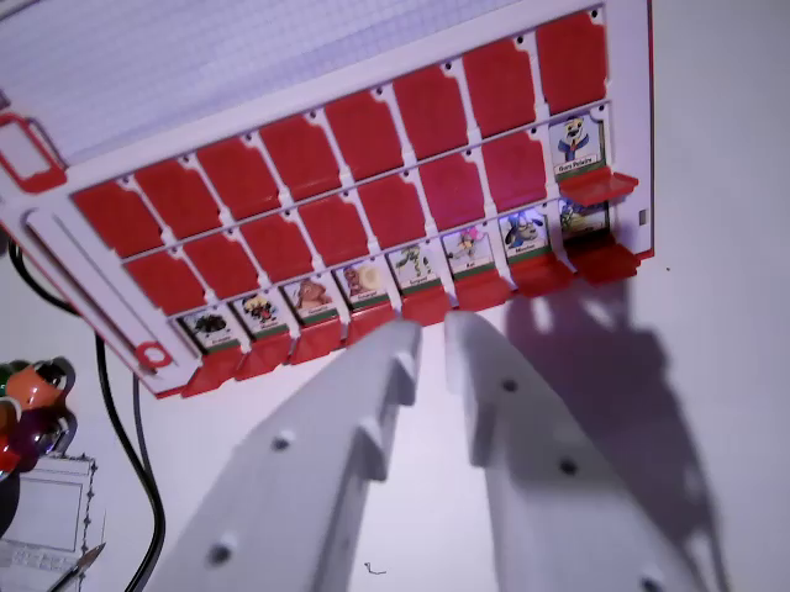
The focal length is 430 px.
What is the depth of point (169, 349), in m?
0.249
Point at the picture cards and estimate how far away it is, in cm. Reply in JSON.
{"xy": [417, 264], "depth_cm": 23.8}
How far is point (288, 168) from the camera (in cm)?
19.8
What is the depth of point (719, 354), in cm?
22.7
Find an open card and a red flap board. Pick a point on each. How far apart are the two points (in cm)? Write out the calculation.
Open card: pixel (578, 143), depth ≈ 20.7 cm
Red flap board: pixel (370, 136), depth ≈ 19.2 cm
Offset across the image ≈ 9.9 cm
Depth offset = 20.7 - 19.2 = 1.5 cm
Straight-line distance = √(offset across the image² + depth offset²) = √(9.9² + 1.5²) = 10.0 cm
